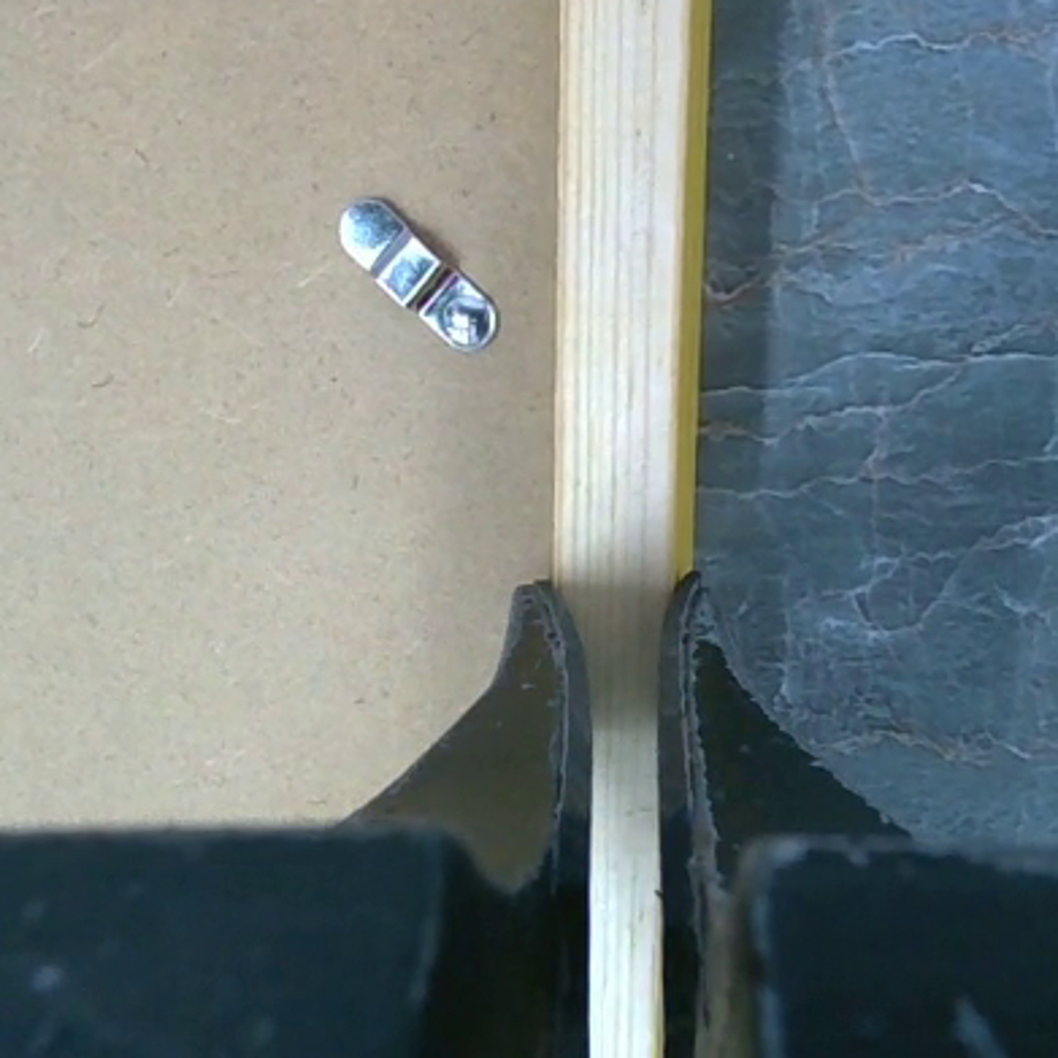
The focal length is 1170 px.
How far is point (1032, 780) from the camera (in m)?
0.160
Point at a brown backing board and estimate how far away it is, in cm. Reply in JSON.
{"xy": [25, 518], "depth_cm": 17.0}
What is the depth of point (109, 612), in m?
0.171
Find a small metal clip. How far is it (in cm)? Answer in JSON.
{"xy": [434, 290], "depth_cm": 15.5}
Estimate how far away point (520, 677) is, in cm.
11.0
